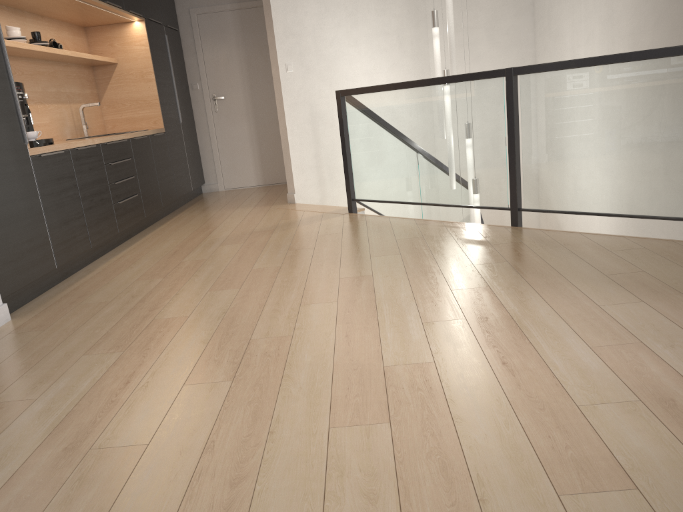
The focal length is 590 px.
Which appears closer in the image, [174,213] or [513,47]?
[174,213]

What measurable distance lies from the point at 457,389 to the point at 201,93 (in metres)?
6.07

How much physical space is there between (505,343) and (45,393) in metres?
1.70

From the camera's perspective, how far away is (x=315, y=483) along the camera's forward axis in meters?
1.49

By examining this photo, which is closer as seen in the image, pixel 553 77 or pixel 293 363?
pixel 293 363

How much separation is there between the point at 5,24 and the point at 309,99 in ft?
8.48

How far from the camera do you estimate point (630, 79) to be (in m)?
3.17

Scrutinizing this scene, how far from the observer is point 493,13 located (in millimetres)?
6798

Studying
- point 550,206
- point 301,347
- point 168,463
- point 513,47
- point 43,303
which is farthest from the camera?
point 513,47

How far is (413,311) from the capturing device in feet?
8.47

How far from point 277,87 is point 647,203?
11.4 ft

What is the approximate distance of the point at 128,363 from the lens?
2367mm

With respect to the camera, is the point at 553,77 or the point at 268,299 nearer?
the point at 268,299

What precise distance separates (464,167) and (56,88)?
354cm

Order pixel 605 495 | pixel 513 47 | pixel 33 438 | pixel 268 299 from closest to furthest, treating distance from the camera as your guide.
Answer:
pixel 605 495 < pixel 33 438 < pixel 268 299 < pixel 513 47

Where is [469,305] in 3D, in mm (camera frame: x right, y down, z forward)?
(561, 214, 2583)

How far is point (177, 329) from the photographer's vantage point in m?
2.69

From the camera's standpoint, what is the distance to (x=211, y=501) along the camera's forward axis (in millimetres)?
1464

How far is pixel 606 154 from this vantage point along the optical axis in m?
3.36

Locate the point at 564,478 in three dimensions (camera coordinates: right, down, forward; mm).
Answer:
(530, 528, 1404)

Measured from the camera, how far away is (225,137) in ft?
23.6

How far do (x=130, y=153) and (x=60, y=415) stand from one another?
11.3 feet

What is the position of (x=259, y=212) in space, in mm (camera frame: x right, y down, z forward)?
(-769, -408, 5522)
